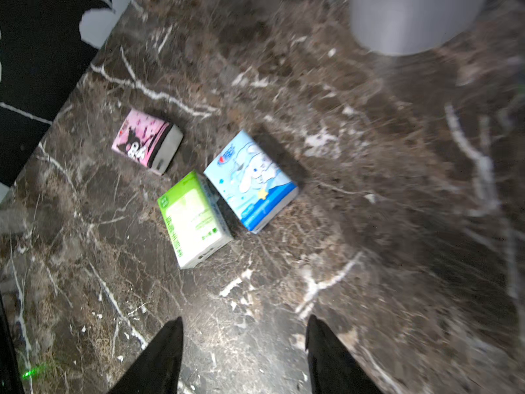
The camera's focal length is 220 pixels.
What's the z-distance of the blue pack located at <250, 181> from the camera?
Answer: That's 19.1 centimetres.
What planar move lines the claw up with the blue pack located at <250, 181>, no forward motion?
Answer: Go 0.6 centimetres to the right and 1.8 centimetres up.
